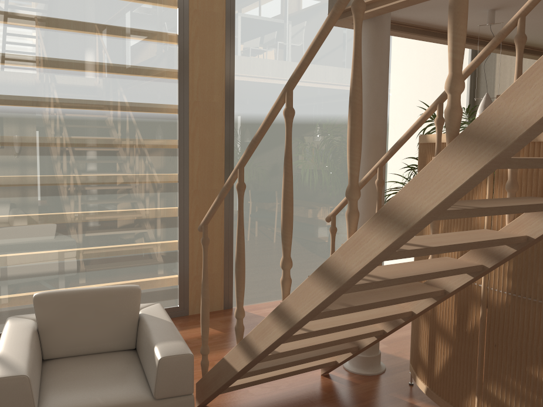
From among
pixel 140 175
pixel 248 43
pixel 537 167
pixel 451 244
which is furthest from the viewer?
pixel 248 43

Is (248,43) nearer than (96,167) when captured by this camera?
No

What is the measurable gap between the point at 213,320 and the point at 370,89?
2.48 metres

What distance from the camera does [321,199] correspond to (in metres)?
5.54

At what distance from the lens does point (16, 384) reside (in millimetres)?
2180

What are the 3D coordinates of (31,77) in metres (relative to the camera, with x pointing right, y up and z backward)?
(-1.83, 0.97, -3.94)

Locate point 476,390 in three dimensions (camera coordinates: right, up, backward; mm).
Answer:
(1061, -967, -2722)

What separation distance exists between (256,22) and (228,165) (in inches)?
54.7

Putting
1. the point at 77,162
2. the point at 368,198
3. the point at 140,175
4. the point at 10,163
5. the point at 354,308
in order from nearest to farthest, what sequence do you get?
the point at 354,308 < the point at 368,198 < the point at 10,163 < the point at 77,162 < the point at 140,175

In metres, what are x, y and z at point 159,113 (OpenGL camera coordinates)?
(-0.97, 0.78, -4.50)

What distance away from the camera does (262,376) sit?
3185mm

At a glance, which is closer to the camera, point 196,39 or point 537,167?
point 537,167

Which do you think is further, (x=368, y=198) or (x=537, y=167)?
(x=368, y=198)

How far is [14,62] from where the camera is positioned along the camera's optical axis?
152 inches

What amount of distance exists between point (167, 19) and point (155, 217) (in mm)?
1720

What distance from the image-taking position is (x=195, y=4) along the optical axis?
4569 millimetres

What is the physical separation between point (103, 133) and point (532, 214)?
3268 millimetres

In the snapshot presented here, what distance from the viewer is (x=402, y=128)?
19.9 ft

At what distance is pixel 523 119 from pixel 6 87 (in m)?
3.72

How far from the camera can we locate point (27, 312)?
408 cm

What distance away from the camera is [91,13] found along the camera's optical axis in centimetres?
412

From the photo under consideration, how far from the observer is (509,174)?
7.71 ft

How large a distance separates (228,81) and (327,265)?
10.5 ft
